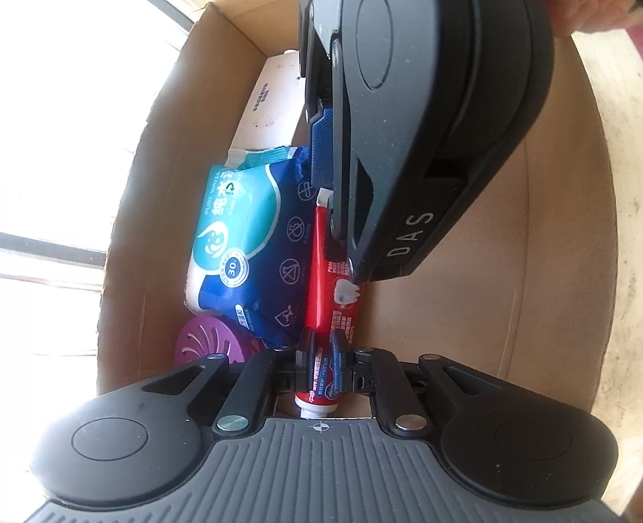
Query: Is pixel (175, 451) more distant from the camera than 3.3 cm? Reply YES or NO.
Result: YES.
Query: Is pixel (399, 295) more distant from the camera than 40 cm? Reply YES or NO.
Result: NO.
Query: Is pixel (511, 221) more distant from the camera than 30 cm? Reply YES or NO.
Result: NO.
